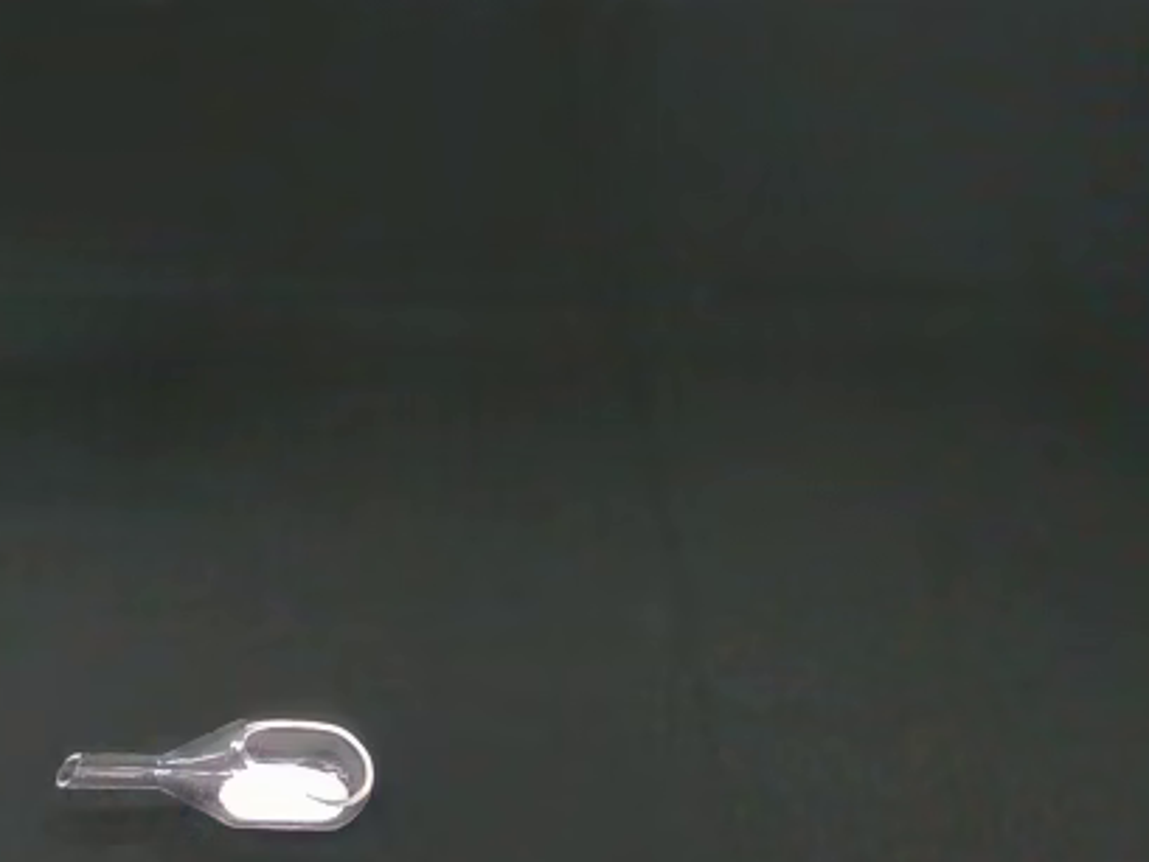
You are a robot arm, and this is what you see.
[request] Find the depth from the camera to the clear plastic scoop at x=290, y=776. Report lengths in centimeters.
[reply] about 58.4 centimeters
